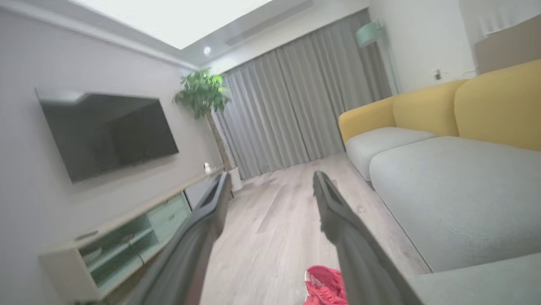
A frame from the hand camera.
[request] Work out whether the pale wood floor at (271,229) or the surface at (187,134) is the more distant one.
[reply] surface at (187,134)
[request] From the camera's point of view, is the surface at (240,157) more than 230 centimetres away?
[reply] yes
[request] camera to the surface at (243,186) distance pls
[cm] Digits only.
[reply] 361.5
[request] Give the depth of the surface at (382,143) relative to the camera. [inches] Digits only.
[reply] 66.4
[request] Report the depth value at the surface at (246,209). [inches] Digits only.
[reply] 94.5
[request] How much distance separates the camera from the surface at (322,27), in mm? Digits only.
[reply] 3319
